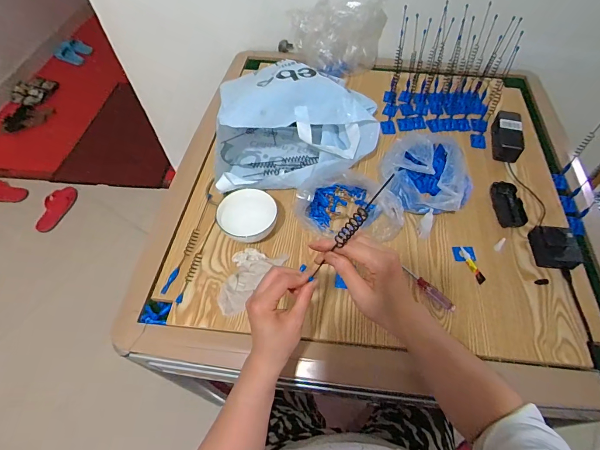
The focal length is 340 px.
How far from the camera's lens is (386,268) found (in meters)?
0.325

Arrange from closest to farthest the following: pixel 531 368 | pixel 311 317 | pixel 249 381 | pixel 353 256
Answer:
pixel 353 256 → pixel 249 381 → pixel 311 317 → pixel 531 368

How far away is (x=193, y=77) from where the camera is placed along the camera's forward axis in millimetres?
1244

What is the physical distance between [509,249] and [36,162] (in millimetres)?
2457

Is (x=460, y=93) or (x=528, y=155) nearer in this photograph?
(x=528, y=155)

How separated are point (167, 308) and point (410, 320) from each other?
0.445 metres

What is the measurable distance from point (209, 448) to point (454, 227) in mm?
573

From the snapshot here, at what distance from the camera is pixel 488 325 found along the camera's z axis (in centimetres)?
57.3

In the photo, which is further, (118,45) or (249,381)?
(118,45)

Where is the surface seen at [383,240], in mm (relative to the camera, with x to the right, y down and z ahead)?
(164, 31, 654)

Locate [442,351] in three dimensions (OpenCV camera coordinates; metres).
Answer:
(0.172, 0.154, 0.401)

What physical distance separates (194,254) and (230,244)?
0.225ft

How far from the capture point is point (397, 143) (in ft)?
2.324

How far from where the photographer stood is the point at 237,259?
0.660 meters

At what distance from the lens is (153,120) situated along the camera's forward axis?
1.349m

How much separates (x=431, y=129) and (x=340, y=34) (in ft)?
1.233

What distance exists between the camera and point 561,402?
0.679 m

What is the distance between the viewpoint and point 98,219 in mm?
2027

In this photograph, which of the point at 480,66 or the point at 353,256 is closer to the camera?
the point at 353,256

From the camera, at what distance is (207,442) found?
1.348 feet

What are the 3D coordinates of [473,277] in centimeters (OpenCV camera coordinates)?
(32.3, 9.7, 61.0)

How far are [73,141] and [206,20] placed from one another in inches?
59.19

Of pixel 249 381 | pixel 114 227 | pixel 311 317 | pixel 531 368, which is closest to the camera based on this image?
pixel 249 381
